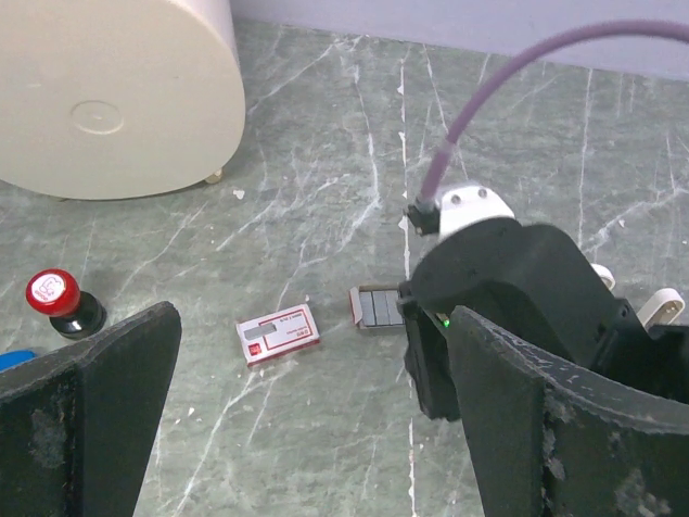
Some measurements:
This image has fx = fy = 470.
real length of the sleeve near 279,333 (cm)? 6.6
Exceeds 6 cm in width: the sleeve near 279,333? No
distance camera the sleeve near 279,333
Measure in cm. 42.1
